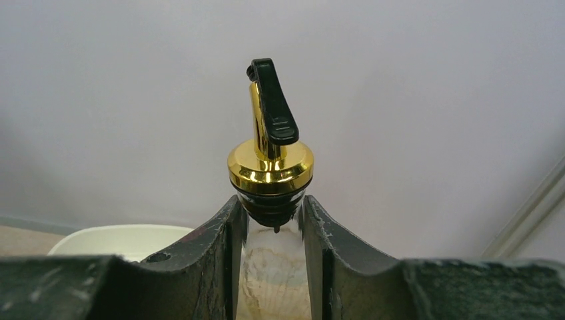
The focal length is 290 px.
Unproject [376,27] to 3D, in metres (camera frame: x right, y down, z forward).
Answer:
(0.129, -0.184, 0.392)

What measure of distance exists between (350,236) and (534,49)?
477 millimetres

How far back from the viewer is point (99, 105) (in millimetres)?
483

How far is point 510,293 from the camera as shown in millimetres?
32

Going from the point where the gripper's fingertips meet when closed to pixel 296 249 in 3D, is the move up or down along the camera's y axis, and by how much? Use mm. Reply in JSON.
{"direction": "down", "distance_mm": 21}

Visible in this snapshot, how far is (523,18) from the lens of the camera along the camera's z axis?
0.375 m

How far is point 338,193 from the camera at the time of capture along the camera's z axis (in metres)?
0.544

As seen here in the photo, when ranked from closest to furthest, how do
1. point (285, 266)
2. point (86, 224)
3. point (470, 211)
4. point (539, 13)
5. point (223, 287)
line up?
point (223, 287), point (285, 266), point (539, 13), point (470, 211), point (86, 224)

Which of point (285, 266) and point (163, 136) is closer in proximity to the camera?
point (285, 266)

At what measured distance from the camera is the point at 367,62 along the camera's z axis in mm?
416

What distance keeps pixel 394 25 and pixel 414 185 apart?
27.7cm

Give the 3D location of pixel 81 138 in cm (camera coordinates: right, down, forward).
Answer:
(-36.7, -4.3, 52.1)

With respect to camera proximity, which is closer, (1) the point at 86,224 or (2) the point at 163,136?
(2) the point at 163,136

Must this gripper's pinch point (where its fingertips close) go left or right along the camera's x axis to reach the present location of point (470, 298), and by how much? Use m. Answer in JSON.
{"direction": "right", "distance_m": 0.025}

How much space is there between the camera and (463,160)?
1.601ft

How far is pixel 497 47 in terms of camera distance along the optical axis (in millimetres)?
395

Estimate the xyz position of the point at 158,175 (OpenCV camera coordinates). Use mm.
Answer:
(-239, 25, 552)

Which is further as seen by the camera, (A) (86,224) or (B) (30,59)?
(A) (86,224)

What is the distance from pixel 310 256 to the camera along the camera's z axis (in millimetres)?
120

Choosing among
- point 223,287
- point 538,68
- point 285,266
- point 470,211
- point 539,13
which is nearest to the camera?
point 223,287

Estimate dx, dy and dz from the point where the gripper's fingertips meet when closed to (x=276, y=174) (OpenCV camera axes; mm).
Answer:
(1, -16, -35)

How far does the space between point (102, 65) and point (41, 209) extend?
39.5 centimetres

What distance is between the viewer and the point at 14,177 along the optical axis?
1.905ft

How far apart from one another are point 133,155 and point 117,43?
19.8 cm

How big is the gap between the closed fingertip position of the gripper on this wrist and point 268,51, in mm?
324

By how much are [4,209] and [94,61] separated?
45.5 cm

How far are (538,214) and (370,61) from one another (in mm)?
412
